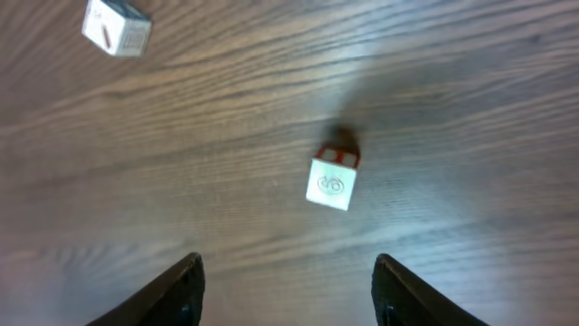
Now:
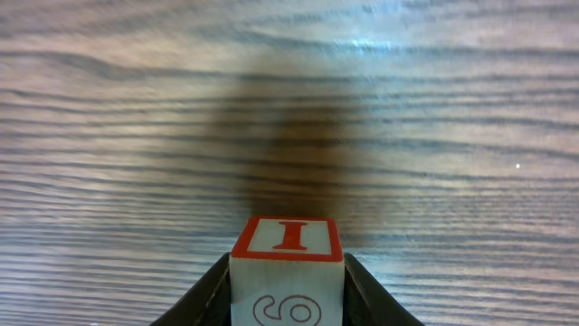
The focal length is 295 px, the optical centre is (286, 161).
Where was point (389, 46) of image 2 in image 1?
[209, 56]
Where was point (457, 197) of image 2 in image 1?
[258, 115]
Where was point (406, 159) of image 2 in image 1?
[232, 103]
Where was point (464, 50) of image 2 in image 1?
[237, 49]
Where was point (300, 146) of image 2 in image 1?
[193, 107]
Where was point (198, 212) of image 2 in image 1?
[168, 144]
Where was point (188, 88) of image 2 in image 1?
[148, 93]
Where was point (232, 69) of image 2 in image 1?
[160, 82]
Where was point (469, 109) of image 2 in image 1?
[248, 74]
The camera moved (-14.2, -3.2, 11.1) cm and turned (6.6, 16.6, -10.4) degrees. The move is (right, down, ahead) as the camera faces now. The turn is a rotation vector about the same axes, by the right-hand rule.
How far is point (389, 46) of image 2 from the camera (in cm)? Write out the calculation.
In image 1: (209, 56)
Lens distortion: small
Corrected for the turn = (209, 56) rotated by (-6.6, -16.6, 10.4) degrees = (133, 62)
Shift in x = 133 - 389 = -256 px
Pixels from centre = 133 - 286 = -153 px
Depth = (focal length · move right - pixels from centre · move ahead) / shift = (295 · (-14.2) - (-153) · 11.1) / (-256) = (-4189 - (-1698.3)) / (-256) = -2490.7 / (-256) = 9.7 cm
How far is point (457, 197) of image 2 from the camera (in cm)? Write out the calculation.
In image 1: (258, 115)
Lens distortion: small
Corrected for the turn = (258, 115) rotated by (-6.6, -16.6, 10.4) degrees = (175, 135)
Shift in x = 175 - 457 = -282 px
Pixels from centre = 175 - 286 = -111 px
Depth = (focal length · move right - pixels from centre · move ahead) / shift = (295 · (-14.2) - (-111) · 11.1) / (-282) = (-4189 - (-1232.1)) / (-282) = -2956.9 / (-282) = 10.5 cm
